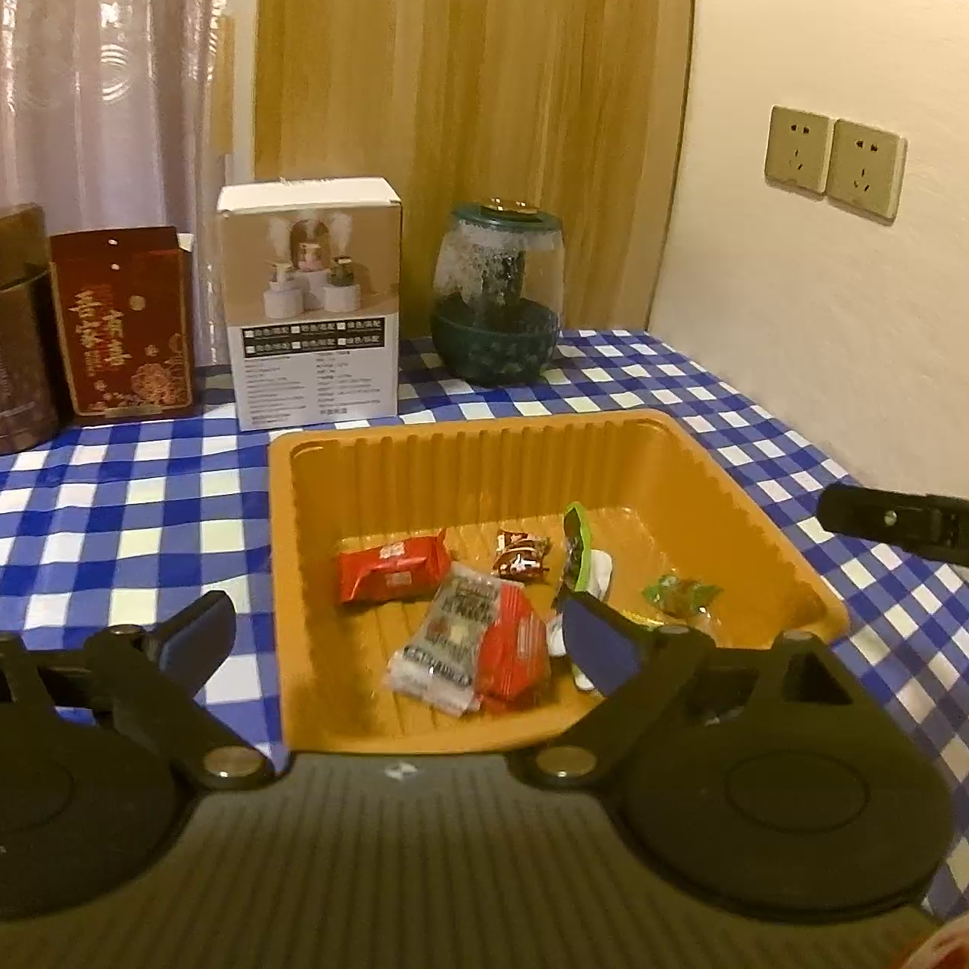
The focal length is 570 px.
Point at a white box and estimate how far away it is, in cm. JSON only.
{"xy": [312, 305], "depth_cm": 40.5}
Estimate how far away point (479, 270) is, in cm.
46.9
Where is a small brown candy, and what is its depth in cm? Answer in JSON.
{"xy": [520, 554], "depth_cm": 32.4}
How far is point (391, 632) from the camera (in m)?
0.29
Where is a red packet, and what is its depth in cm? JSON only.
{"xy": [390, 566], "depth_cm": 29.5}
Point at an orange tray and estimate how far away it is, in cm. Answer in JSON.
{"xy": [753, 516], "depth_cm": 28.0}
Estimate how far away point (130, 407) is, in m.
0.44
